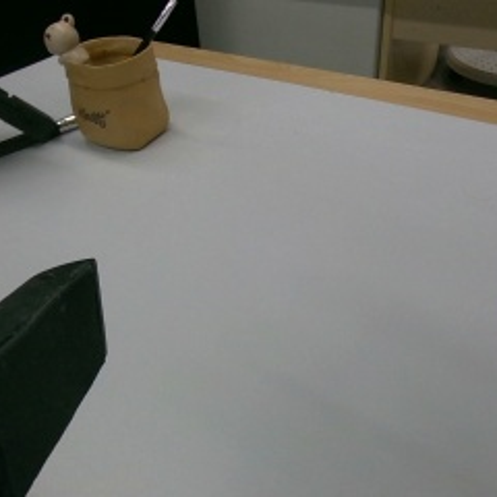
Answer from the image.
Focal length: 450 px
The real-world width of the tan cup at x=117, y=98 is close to 2.9 inches.
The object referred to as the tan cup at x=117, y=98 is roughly 4.2 inches long.
